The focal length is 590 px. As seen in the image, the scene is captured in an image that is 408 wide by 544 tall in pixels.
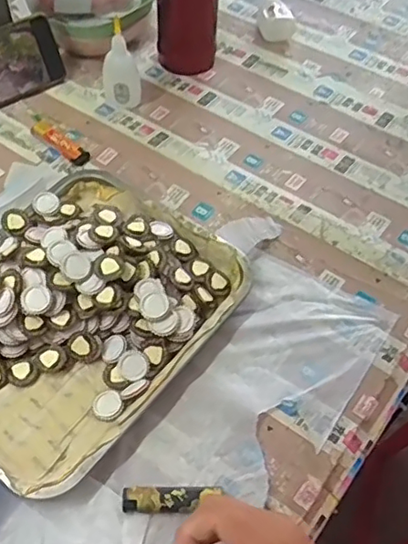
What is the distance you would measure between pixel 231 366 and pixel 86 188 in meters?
0.259

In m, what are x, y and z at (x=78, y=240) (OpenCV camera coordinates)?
(-0.117, -0.029, 0.552)

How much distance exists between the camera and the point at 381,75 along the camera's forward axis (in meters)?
0.792

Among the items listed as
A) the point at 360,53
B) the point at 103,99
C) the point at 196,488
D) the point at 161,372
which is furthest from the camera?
the point at 360,53

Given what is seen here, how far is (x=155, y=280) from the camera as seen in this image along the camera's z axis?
0.545 metres

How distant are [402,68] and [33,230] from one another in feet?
1.703

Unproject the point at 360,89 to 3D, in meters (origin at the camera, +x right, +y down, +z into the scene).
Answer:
(0.192, -0.223, 0.775)

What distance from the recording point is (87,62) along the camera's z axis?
77.7 centimetres

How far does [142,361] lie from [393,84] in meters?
0.501

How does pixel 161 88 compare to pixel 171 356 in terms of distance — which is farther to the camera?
pixel 161 88

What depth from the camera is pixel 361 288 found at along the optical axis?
0.582m

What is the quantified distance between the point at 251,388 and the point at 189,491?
11.0 cm

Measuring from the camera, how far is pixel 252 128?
0.724 metres

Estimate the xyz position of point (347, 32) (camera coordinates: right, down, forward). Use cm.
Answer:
(19.0, -31.7, 84.4)

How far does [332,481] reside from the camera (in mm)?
476

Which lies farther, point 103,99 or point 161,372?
point 103,99

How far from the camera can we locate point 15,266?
54.1 centimetres

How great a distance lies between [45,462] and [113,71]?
450mm

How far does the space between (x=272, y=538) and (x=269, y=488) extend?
0.428 ft

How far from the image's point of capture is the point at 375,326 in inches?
21.94

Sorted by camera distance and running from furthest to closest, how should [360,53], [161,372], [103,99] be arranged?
[360,53] > [103,99] > [161,372]

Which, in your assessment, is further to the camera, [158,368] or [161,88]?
[161,88]

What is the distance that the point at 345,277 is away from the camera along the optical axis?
0.589 metres
